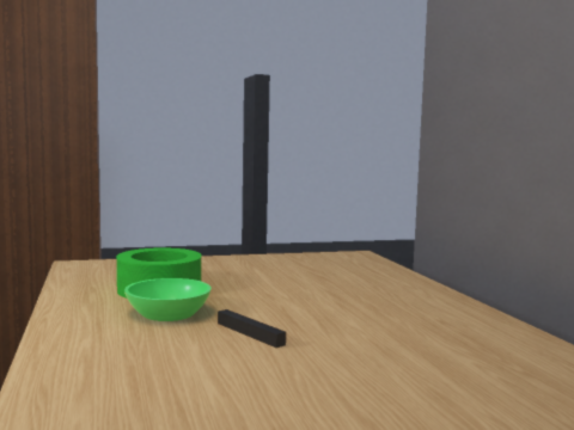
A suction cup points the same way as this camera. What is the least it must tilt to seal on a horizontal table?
About 82 degrees

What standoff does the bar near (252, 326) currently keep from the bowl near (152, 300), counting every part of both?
About 0.9 inches

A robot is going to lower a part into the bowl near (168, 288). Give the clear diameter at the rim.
About 3.7 inches

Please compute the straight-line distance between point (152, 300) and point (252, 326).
About 4.7 inches

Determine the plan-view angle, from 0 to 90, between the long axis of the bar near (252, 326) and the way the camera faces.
About 43 degrees

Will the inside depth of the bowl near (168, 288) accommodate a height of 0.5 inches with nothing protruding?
Yep

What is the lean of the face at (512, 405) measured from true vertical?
About 90 degrees

